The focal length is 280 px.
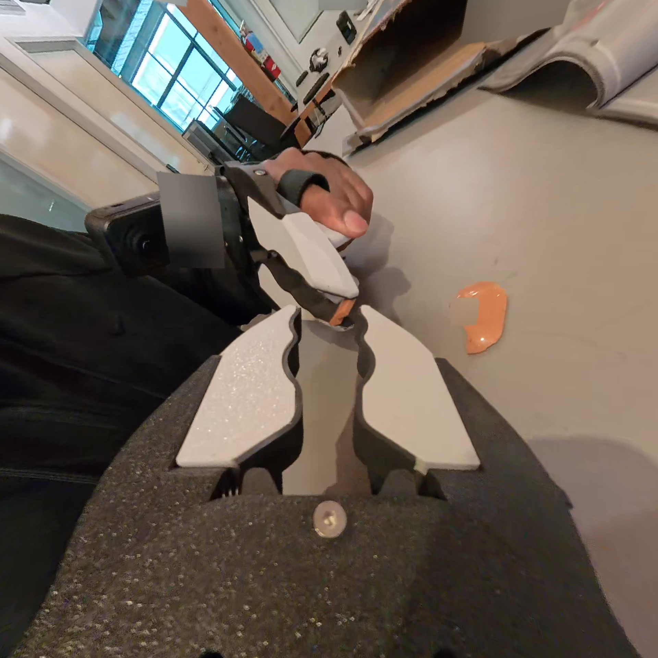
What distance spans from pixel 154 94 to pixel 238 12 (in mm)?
2043

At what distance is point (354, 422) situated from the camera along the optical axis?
0.260 feet

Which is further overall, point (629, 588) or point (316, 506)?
point (629, 588)

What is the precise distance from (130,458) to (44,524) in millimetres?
193

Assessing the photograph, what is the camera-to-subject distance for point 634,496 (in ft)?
0.31

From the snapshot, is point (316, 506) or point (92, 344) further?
point (92, 344)

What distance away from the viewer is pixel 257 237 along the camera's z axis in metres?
0.18

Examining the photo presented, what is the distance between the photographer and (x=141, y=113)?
3.18 metres

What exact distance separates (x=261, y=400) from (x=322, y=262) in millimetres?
84

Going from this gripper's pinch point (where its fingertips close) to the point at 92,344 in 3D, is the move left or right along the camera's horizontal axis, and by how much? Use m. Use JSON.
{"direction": "left", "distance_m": 0.210}

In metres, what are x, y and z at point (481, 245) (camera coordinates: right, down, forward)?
(0.102, -0.056, 0.185)

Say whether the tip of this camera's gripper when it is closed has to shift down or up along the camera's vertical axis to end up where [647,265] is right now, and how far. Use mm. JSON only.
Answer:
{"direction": "up", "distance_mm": 18}

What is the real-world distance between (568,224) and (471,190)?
0.280 ft

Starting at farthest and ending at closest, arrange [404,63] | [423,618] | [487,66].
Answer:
[404,63], [487,66], [423,618]

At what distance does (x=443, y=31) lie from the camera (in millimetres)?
406

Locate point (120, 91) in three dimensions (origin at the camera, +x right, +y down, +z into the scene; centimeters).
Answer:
(-232.6, -264.3, 307.5)

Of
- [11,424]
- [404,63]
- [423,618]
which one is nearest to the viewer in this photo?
[423,618]

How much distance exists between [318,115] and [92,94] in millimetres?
2398

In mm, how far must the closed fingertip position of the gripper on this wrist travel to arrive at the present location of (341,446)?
97

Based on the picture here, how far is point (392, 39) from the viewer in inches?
18.40

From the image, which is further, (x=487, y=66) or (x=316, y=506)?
(x=487, y=66)

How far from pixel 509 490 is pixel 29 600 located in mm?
254

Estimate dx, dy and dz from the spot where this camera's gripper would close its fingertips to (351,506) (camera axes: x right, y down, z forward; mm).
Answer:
(4, 43, -92)

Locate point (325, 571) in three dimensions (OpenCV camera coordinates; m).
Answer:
(-0.001, 0.038, 0.043)

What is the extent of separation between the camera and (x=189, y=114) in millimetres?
4585

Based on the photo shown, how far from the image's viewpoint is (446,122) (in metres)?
0.29

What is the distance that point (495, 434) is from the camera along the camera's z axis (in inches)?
2.75
